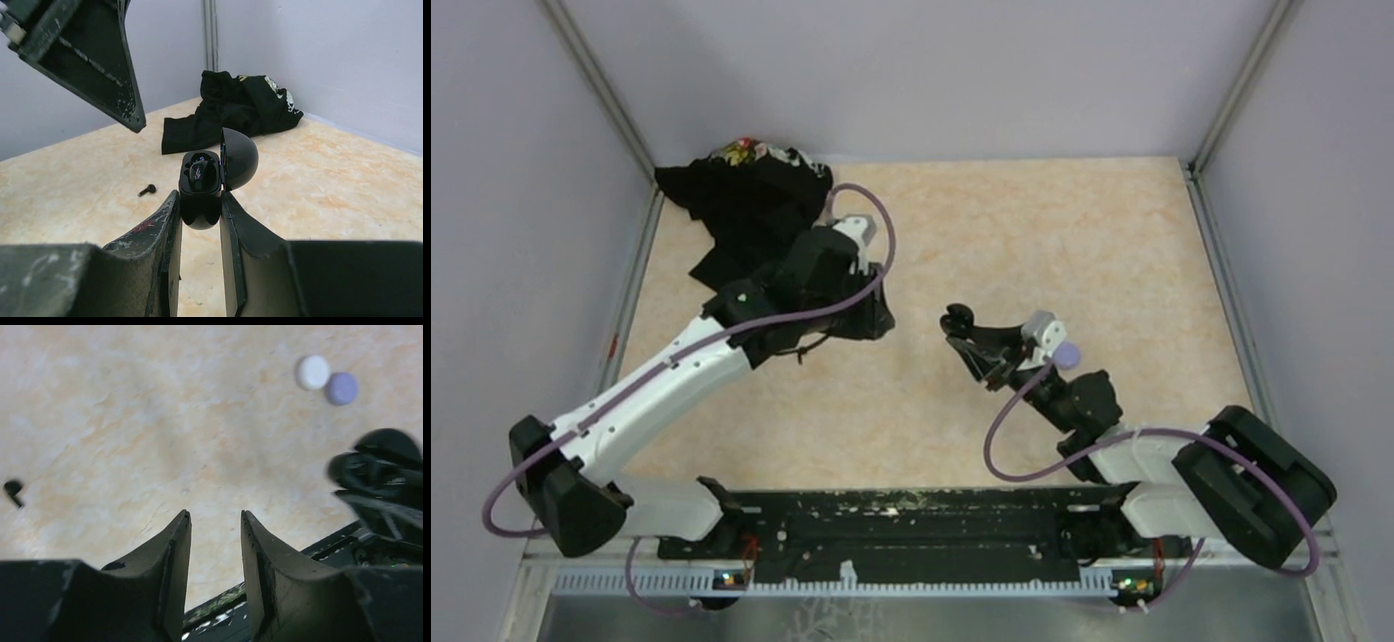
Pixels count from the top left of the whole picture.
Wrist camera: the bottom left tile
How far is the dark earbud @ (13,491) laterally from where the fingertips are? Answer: 22.8 centimetres left, roughly.
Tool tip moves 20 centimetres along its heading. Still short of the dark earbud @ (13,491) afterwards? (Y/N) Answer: N.
